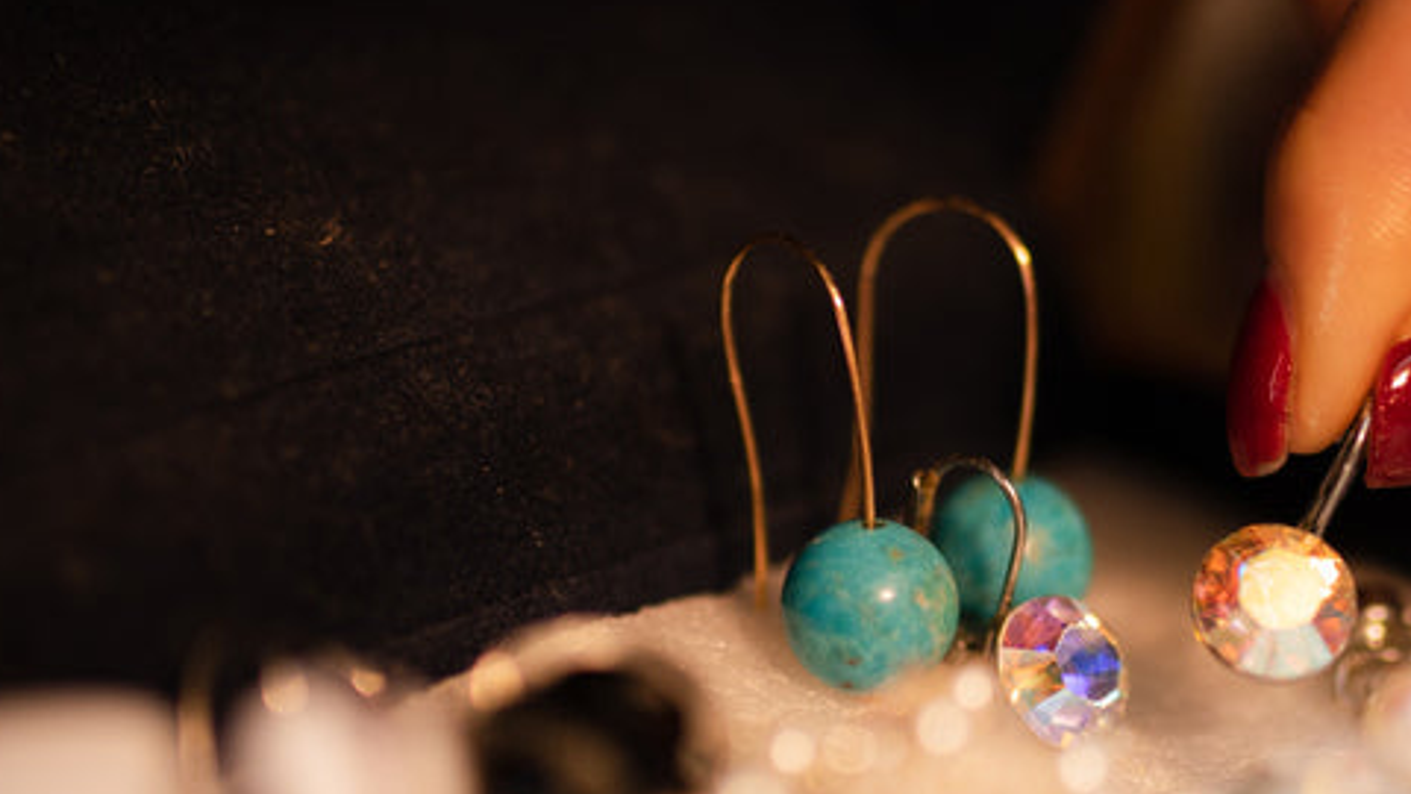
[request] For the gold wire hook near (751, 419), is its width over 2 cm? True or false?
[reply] false
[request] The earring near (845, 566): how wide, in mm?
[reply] 11 mm
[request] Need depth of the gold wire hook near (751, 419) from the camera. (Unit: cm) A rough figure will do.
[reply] About 20 cm.
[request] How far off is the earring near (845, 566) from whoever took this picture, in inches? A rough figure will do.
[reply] I'd say 7 in.
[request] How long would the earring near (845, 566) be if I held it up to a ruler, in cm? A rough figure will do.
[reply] 3 cm or so.
